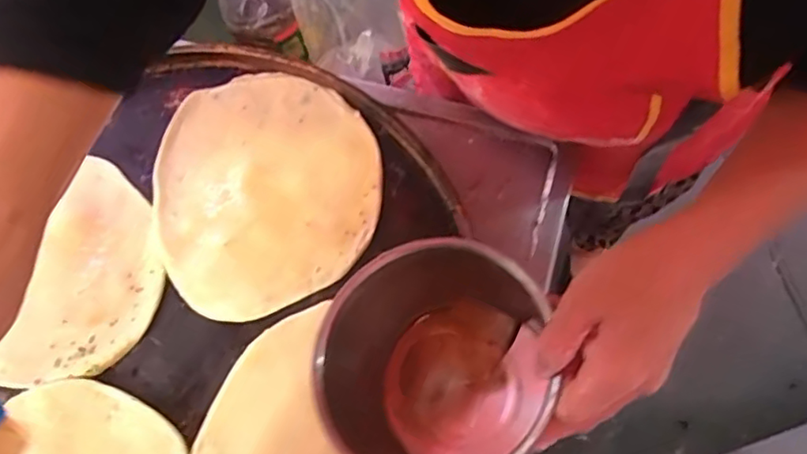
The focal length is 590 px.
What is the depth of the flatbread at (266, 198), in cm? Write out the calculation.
Edge pixels: (257, 73), (257, 320)
Physical span ≈ 24.0 cm
Span in the image = 320 - 73 = 247 px
Distance from the camera = focal length * physical span / span in the image = 590 * 24.0 / 247 = 57.3 cm
